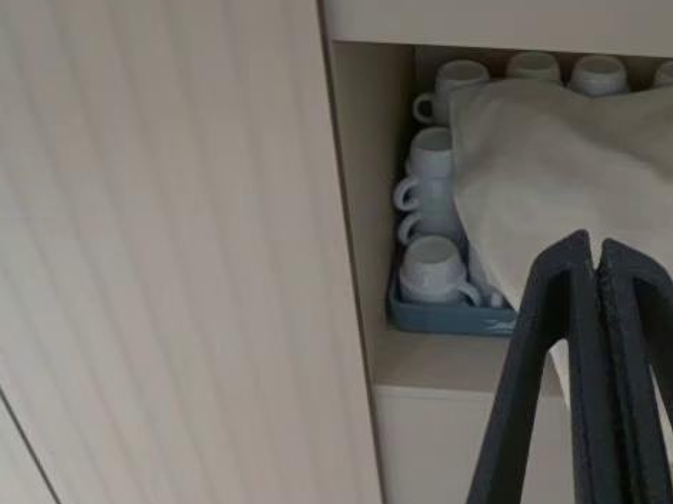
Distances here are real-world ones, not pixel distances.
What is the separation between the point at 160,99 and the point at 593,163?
41.8 centimetres

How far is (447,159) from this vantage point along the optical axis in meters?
0.99

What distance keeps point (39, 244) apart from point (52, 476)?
368 millimetres

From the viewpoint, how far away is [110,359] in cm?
101.4

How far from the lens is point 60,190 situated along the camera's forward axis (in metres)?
0.88

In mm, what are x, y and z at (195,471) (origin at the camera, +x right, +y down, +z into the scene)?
(-156, 253, 1109)

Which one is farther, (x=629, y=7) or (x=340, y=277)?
(x=340, y=277)

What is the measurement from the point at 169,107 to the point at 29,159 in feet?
0.48

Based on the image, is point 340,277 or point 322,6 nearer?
point 322,6

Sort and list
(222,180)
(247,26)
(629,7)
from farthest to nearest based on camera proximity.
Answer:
1. (222,180)
2. (247,26)
3. (629,7)

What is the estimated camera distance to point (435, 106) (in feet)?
3.38

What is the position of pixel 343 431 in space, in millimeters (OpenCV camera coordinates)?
(11, 193, 1010)

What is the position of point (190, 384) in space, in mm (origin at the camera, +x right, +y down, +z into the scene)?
(-145, 139, 1011)

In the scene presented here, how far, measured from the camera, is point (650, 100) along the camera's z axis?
0.96m

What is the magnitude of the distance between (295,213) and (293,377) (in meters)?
0.21

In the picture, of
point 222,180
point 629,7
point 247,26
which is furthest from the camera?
point 222,180

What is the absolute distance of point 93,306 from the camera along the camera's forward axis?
0.97 m

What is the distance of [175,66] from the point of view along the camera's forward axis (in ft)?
2.54

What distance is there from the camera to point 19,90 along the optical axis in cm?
82.4

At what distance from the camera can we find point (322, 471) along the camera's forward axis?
1.06 meters

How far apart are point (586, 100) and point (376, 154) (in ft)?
0.78

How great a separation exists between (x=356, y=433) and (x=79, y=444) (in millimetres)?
329
